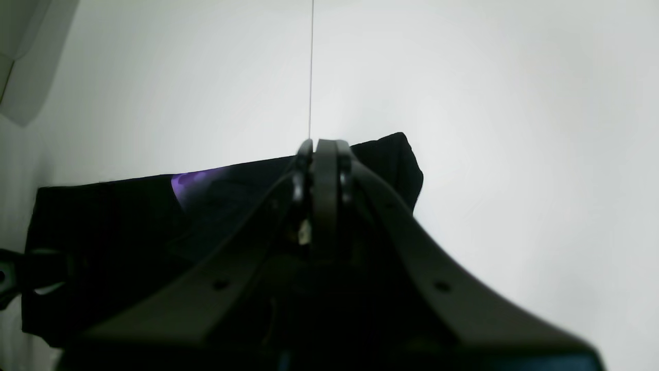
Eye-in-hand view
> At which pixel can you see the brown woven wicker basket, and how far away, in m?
not visible
> Locate the cloth with one point.
(x=103, y=222)
